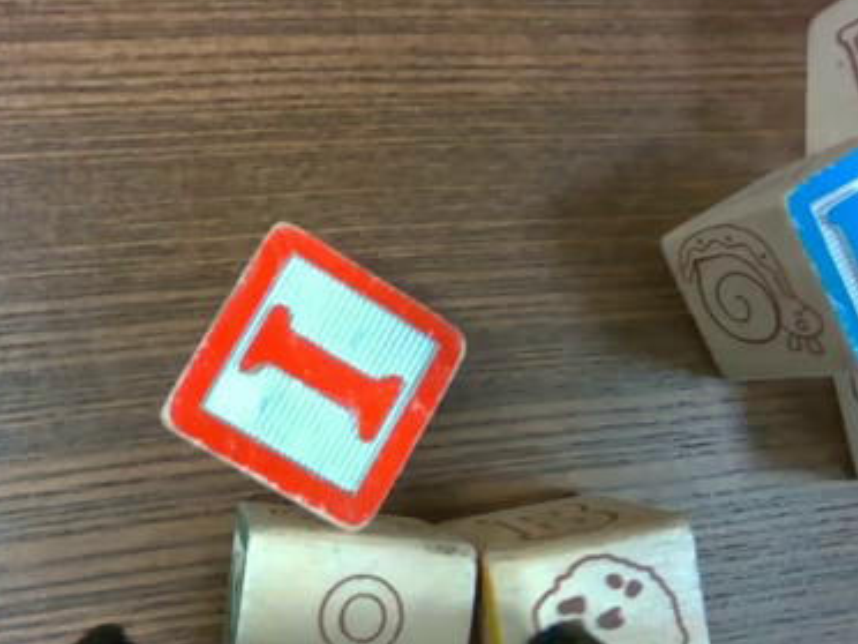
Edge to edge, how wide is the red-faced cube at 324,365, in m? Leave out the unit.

0.029

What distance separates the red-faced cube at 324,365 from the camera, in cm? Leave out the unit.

9.5

